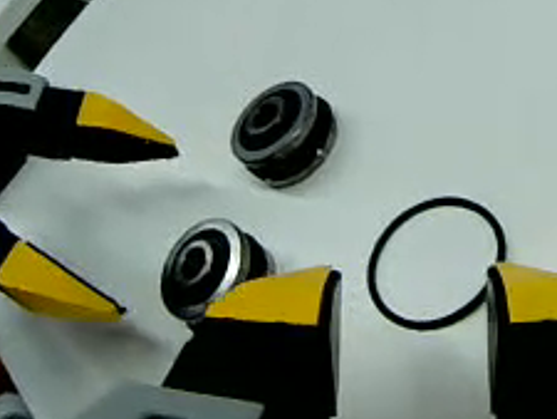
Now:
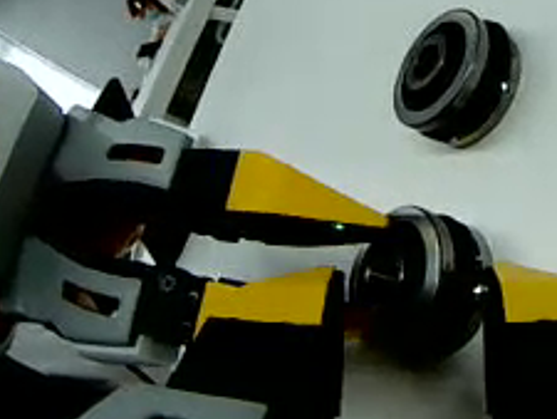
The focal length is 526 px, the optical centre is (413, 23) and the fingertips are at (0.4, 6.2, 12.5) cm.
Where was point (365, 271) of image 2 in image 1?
[181, 259]
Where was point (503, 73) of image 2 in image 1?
[321, 142]
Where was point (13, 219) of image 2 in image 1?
out of view
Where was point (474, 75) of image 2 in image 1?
[298, 138]
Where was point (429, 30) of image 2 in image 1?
[273, 91]
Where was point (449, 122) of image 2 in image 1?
[269, 166]
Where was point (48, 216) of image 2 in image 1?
out of view
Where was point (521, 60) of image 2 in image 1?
[336, 136]
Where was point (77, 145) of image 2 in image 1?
out of view
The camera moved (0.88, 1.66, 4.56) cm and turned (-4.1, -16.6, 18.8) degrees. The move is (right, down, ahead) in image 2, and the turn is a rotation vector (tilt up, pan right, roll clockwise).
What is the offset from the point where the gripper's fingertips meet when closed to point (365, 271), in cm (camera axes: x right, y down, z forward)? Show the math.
Match in image 1: (181, 259)
Lens distortion: too large to triangulate
Depth by eye ≈ 13.5 cm
Right of the camera ≈ -1.4 cm
Down from the camera ≈ 6.9 cm
From the fingertips = (right, down, depth) − fingertips = (-1.4, 6.9, 13.5) − (0.4, 6.2, 12.5) = (-1.8, 0.7, 1.0) cm
Would closing now pinch that exact spot? maybe
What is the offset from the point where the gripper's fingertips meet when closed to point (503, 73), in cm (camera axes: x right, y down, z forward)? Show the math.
Match in image 1: (321, 142)
Lens distortion: too large to triangulate
Depth by eye ≈ 15.6 cm
Right of the camera = (x − centre x) × depth / focal length = (503 − 413) × 15.6 / 526 = 2.7 cm
Down from the camera = (y − centre y) × depth / focal length = (73 − 23) × 15.6 / 526 = 1.5 cm
From the fingertips = (right, down, depth) − fingertips = (2.7, 1.5, 15.6) − (0.4, 6.2, 12.5) = (2.3, -4.7, 3.1) cm
Would closing now pinch that exact spot? no
